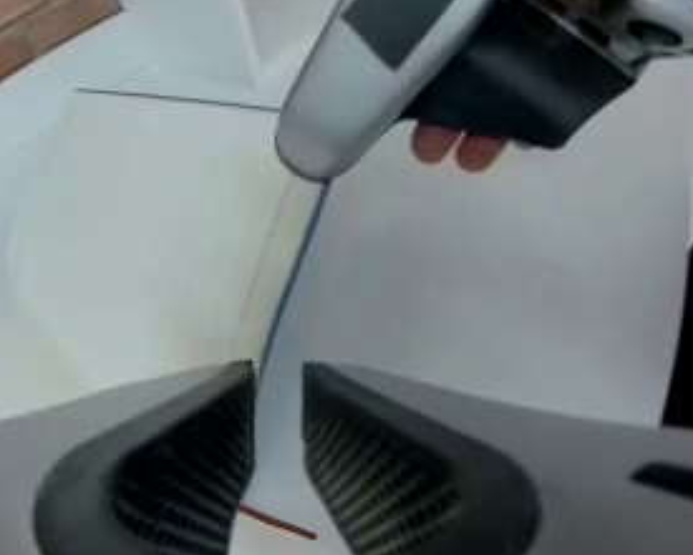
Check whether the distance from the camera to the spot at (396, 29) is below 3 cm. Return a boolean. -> False
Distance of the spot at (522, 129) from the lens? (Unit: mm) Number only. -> 116
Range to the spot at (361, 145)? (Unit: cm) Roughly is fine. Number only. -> 10
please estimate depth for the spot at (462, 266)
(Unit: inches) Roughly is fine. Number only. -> 8
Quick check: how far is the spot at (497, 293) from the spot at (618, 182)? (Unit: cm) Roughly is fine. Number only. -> 12
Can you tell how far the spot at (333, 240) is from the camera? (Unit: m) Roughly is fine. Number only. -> 0.21
